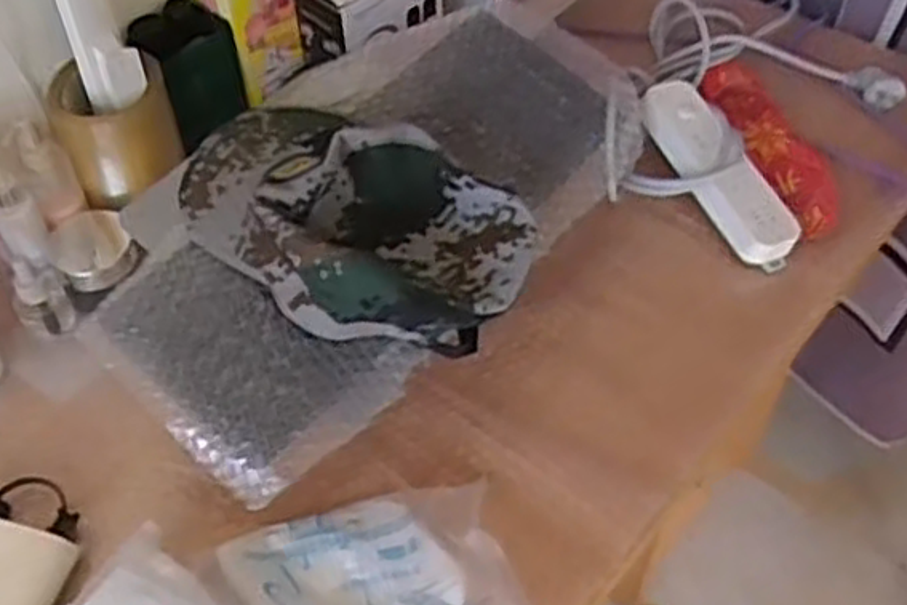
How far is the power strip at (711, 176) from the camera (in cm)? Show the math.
Endpoints: (645, 129), (801, 228)
True span ≈ 16.6 cm
Apparent span = √((801 − 645)² + (228 − 129)²) = 185 px
Focal length ≈ 1010 px
Distance = focal length × true span ÷ apparent span = 1010 × 16.6 ÷ 185 = 90.6 cm
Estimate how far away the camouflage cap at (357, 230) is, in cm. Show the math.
Endpoints: (187, 226), (536, 226)
True span ≈ 26.7 cm
Apparent span = 536 − 187 = 349 px
Distance = focal length × true span ÷ apparent span = 1010 × 26.7 ÷ 349 = 77.3 cm
